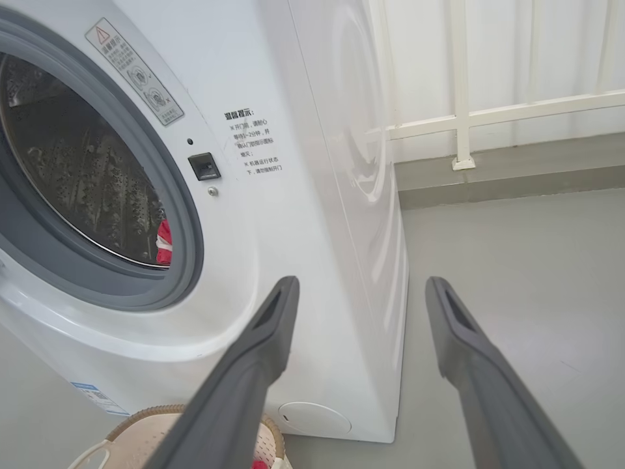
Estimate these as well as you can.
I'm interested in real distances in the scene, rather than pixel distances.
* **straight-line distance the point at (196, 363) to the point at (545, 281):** 67.7 cm
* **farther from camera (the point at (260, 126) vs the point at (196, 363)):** The point at (196, 363)
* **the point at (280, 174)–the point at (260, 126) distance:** 3.7 cm
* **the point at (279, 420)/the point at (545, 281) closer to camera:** The point at (279, 420)
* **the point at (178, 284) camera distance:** 38.5 cm
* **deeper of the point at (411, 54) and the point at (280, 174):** The point at (411, 54)
